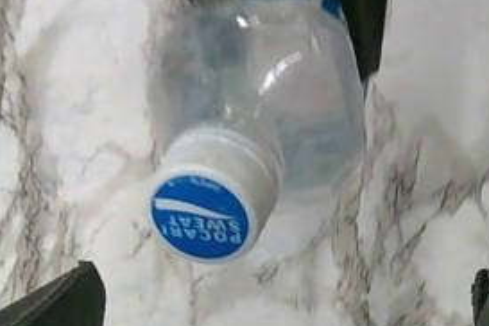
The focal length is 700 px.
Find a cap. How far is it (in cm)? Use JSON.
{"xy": [215, 180], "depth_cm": 16.6}
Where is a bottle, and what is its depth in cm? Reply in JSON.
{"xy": [255, 94], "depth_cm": 18.7}
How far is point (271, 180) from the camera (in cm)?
17.8
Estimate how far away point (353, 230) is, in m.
0.352
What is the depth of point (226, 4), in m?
0.202
